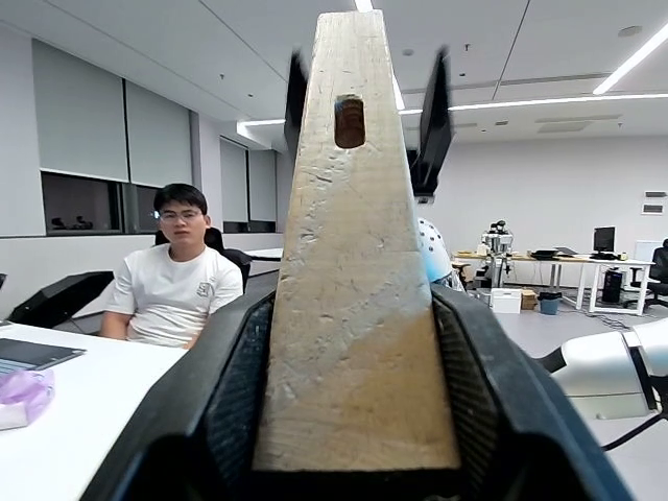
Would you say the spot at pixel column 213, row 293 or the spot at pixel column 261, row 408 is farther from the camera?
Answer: spot at pixel column 213, row 293
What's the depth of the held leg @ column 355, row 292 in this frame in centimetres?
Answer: 7.6
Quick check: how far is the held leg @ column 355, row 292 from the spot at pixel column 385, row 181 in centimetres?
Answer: 3.4
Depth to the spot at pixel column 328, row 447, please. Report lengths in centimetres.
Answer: 6.2
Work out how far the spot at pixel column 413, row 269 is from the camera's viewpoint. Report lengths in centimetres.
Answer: 7.7
